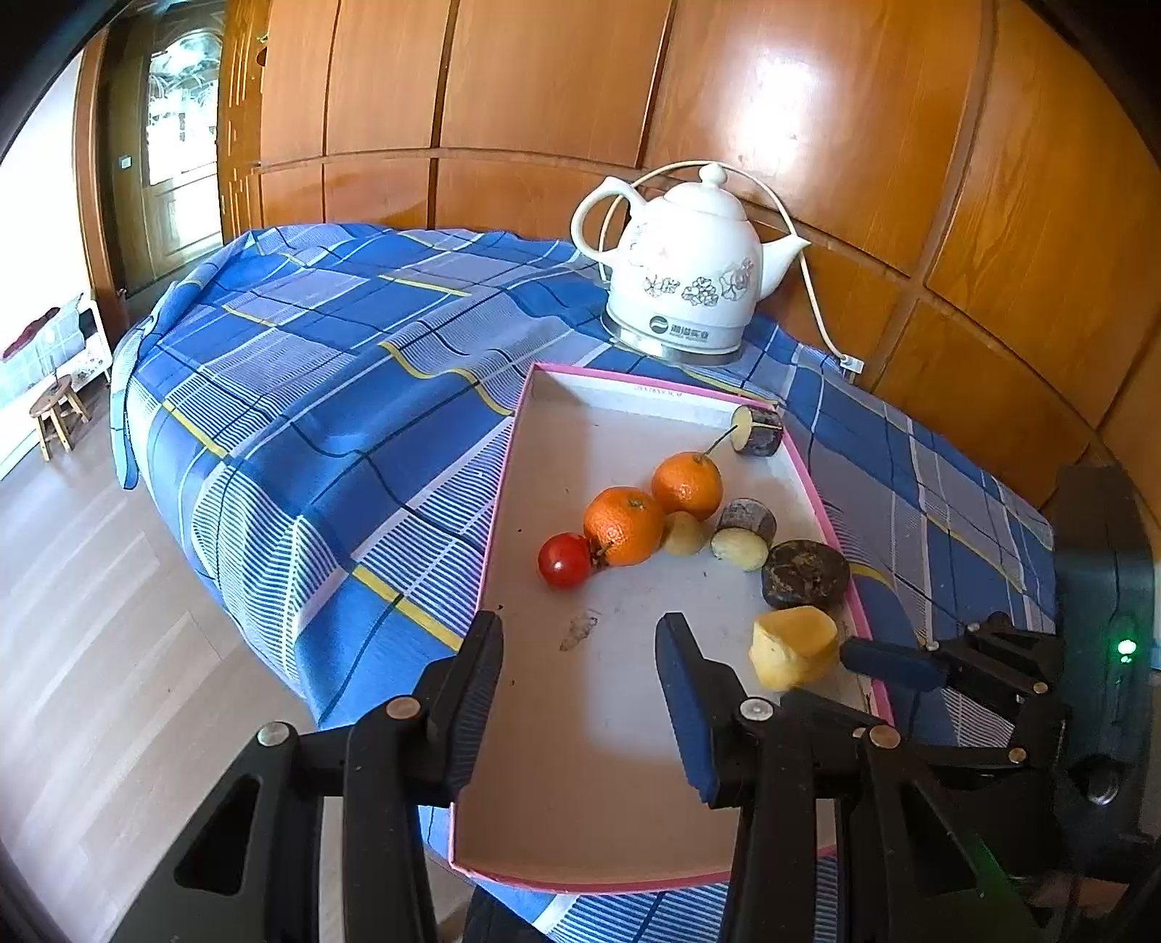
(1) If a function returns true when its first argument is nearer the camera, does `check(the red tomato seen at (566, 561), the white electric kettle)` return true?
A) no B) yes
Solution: B
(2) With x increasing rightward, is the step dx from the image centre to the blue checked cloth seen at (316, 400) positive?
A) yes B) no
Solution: B
